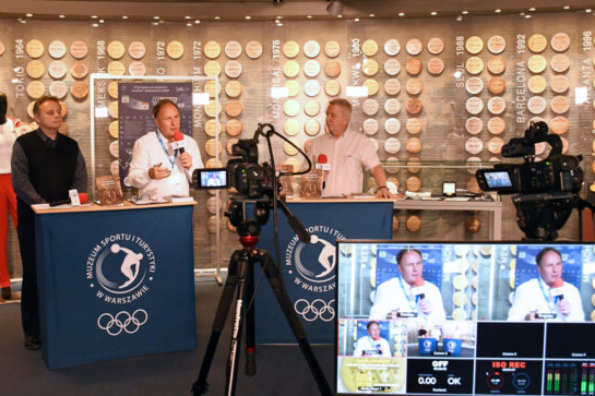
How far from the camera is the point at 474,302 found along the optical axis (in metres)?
1.54

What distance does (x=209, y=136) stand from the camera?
613cm

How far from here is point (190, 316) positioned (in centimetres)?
393

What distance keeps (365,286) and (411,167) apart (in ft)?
14.3

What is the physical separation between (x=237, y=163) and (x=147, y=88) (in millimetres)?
3049

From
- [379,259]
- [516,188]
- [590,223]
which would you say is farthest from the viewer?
[590,223]

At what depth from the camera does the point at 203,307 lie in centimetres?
507

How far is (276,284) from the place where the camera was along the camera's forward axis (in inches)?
107

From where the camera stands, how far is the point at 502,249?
5.08 ft

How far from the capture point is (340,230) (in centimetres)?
387

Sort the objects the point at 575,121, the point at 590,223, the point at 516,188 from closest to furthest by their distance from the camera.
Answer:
the point at 516,188, the point at 590,223, the point at 575,121

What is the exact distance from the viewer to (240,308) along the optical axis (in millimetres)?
2453

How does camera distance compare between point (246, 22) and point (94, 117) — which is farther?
point (246, 22)

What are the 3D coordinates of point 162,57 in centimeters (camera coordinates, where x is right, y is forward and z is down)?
(-137, 653, -143)

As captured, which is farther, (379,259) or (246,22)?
(246,22)

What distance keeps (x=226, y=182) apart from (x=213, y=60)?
4.18m

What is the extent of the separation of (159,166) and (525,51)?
4096mm

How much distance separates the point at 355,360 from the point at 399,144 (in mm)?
5371

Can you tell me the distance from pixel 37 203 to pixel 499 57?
472cm

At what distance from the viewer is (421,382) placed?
1553 millimetres

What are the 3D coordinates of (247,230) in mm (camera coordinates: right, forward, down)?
(-212, 2715, 138)

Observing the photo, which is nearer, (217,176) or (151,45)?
(217,176)

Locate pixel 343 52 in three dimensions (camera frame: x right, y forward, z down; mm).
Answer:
(487, 6822, -1542)
